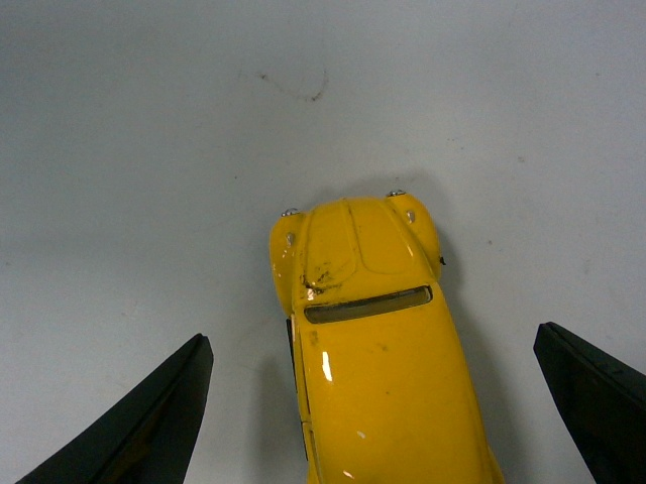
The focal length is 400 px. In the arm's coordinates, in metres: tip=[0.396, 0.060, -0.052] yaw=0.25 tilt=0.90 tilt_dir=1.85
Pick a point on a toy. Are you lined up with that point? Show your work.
Toy: at (379, 342)
Going straight down, the gripper lands at: (354, 336)
Error right in the image ≈ 0.006 m
Error up in the image ≈ -0.002 m
Image right, in the arm's axes = (cos(yaw), sin(yaw)) = (cos(0.25), sin(0.25)) = (0.969, 0.247)
Image up, in the arm's axes = (-sin(yaw), cos(yaw)) = (-0.247, 0.969)
Move = error right × image right + error up × image up = 0.006 × (0.969, 0.247) + (-0.002) × (-0.247, 0.969) = (0.006, 0.000) m
Target = tip + move = (0.396, 0.060) + (0.006, 0.000) = (0.402, 0.060) m
Length of the move = √(0.006² + 0.000²) = 0.006 m
Lined up (within 0.02 m)? 0.006 < 0.02, so yes
